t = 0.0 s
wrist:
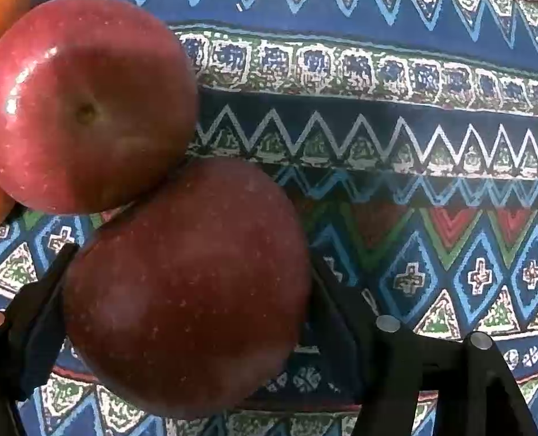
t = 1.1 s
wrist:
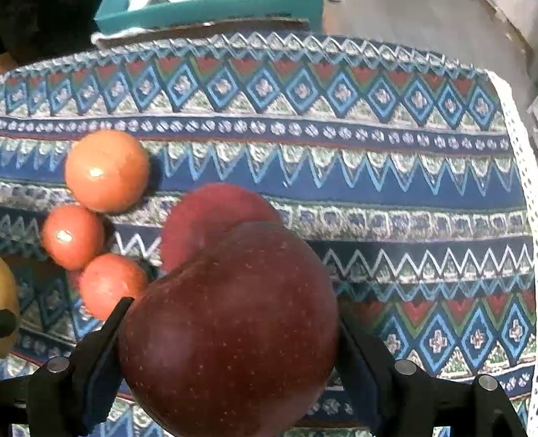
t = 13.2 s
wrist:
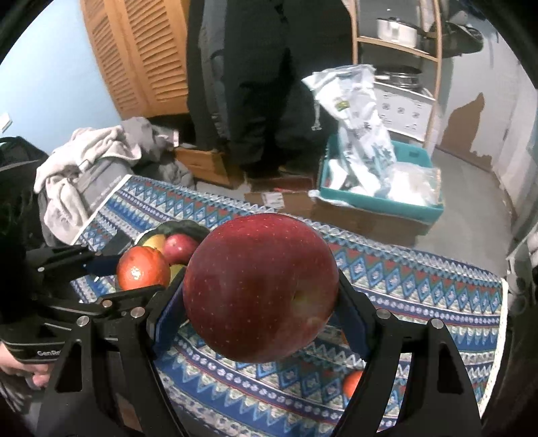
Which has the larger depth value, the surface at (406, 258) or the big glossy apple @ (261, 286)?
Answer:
the surface at (406, 258)
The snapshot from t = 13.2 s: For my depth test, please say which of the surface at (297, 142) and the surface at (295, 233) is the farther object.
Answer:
the surface at (297, 142)
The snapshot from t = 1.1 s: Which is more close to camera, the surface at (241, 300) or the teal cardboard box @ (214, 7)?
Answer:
the surface at (241, 300)
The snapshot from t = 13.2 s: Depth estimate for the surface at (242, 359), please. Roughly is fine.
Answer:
78 millimetres
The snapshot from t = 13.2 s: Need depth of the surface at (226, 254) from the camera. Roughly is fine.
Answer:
81 millimetres
